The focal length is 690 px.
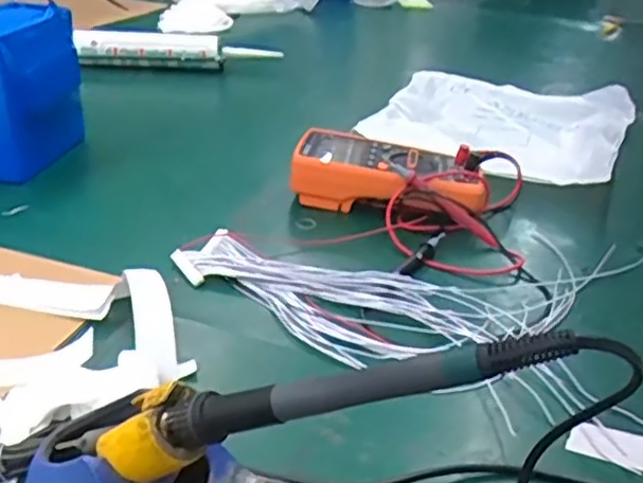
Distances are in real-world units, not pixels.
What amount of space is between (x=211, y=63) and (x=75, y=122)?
0.287 metres

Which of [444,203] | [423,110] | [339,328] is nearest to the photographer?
[339,328]

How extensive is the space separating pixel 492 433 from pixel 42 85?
1.743 feet

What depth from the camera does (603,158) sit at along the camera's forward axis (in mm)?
735

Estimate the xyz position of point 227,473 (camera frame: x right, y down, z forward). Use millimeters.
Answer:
(-48, 119, 355)

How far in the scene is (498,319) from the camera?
0.511m

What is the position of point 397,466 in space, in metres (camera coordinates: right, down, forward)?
(0.044, 0.130, 0.399)

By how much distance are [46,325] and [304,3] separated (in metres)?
0.959

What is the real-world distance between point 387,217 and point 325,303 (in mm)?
127

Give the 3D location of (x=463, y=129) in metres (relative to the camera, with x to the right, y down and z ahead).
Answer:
(0.173, -0.136, 0.847)

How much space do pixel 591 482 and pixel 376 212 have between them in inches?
12.72

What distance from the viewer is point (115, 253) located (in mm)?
612

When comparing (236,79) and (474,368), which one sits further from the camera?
(236,79)

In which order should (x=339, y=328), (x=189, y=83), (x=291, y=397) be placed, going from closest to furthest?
(x=291, y=397) → (x=339, y=328) → (x=189, y=83)

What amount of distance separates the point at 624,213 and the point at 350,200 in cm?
27.2

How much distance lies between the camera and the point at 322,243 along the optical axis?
2.021 ft

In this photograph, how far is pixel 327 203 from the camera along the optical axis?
66.0 cm

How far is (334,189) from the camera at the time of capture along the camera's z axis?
2.126 ft

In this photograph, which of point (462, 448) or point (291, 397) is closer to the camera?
point (291, 397)

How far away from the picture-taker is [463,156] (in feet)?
2.191

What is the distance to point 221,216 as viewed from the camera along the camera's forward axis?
2.152ft

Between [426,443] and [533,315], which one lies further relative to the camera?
[533,315]

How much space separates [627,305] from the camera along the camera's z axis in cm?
55.8
